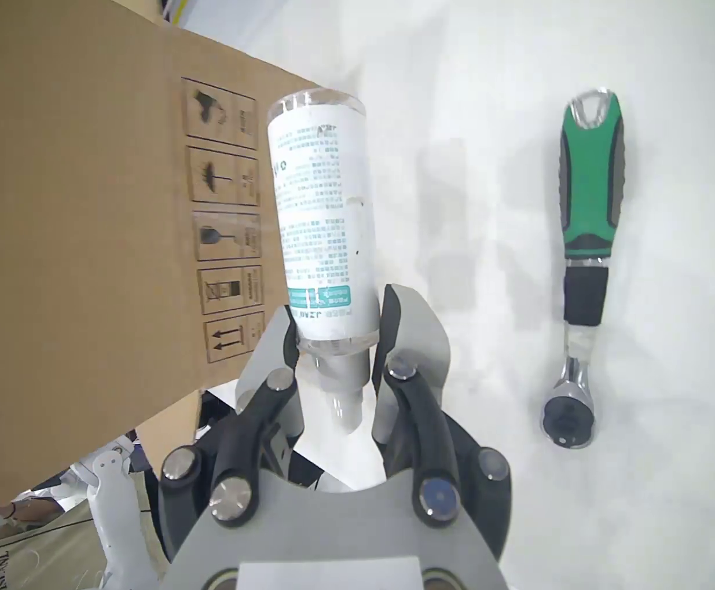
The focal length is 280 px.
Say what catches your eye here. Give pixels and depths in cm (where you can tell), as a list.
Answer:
- clear bottle (321,220)
- ratchet wrench (589,249): 14.7 cm

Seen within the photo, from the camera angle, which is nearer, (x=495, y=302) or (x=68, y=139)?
(x=68, y=139)

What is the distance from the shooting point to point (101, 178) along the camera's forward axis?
5.33 inches

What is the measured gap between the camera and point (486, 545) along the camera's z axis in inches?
1.97

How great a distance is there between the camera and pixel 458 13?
0.179m

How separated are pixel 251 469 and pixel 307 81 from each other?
269mm

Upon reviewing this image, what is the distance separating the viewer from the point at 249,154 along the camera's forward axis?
0.639ft

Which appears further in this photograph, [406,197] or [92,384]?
[406,197]

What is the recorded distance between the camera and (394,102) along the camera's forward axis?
22.5 cm

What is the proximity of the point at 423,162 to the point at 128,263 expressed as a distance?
21.4 cm

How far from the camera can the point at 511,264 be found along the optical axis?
19.2 cm

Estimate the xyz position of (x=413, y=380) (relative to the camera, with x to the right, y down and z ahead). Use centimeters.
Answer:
(1.6, 2.6, 8.3)

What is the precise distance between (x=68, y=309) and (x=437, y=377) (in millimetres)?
181

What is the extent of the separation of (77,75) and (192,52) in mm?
65

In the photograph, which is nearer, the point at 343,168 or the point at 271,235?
the point at 343,168

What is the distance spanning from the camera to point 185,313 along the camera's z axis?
7.24 inches

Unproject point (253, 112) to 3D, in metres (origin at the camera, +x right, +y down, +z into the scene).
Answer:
(-0.074, -0.129, 0.190)

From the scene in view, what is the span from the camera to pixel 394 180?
240 millimetres
